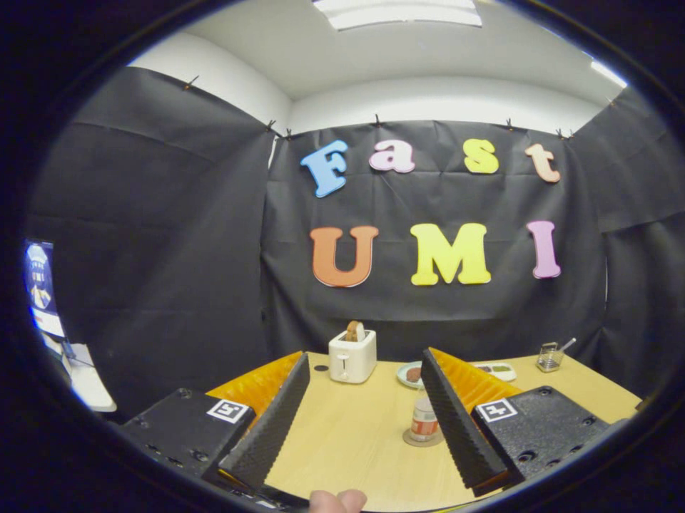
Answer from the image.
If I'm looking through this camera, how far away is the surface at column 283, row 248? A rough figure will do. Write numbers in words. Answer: Thirty-four inches
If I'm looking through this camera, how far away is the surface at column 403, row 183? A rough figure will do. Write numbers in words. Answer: Twenty-nine inches
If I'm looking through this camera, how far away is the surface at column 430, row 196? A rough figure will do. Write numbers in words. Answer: Twenty-eight inches
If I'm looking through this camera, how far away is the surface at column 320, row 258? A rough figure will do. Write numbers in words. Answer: Thirty-three inches
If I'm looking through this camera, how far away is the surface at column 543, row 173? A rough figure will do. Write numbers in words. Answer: Twenty-two inches
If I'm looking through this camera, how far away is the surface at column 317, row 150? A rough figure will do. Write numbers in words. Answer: Thirty-two inches
